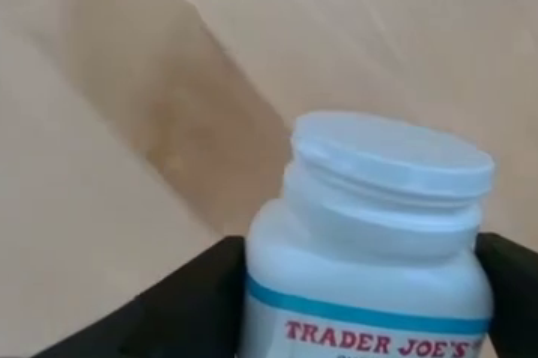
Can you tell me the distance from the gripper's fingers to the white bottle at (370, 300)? About 0.025 m.
